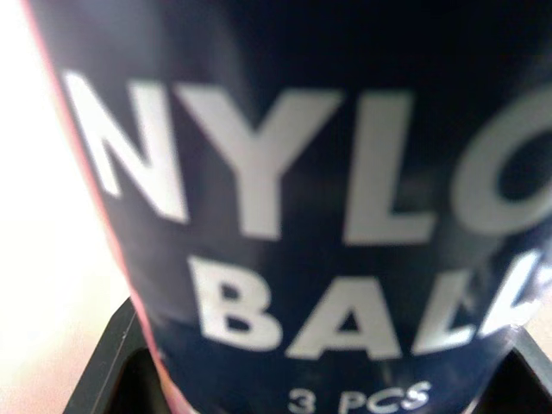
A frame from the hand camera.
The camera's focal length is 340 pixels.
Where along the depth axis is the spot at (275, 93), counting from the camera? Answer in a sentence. In this image, the depth of the spot at (275, 93) is roughly 36 millimetres.
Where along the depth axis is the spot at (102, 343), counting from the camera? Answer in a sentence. In this image, the depth of the spot at (102, 343) is roughly 62 millimetres.
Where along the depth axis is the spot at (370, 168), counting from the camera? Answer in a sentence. In this image, the depth of the spot at (370, 168) is roughly 39 millimetres.
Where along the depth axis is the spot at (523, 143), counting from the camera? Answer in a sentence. In this image, the depth of the spot at (523, 143) is roughly 39 millimetres.
